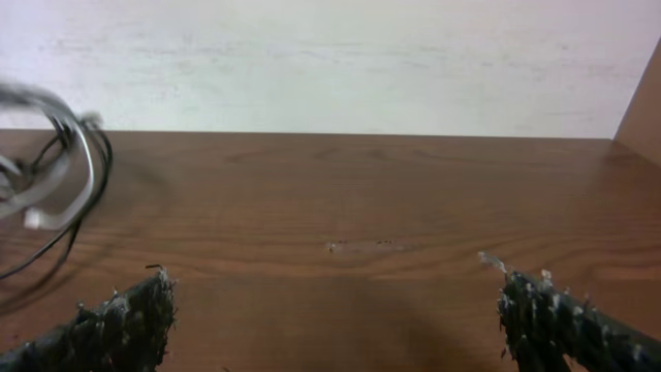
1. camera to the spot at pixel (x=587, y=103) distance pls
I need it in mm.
599 millimeters
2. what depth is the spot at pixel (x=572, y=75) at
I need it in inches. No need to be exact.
23 inches
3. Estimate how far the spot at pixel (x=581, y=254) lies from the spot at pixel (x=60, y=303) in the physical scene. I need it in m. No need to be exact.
0.51 meters
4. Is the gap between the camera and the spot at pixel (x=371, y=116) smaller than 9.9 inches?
nope
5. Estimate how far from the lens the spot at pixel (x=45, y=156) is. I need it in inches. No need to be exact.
20 inches
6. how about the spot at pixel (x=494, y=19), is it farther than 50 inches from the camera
nope
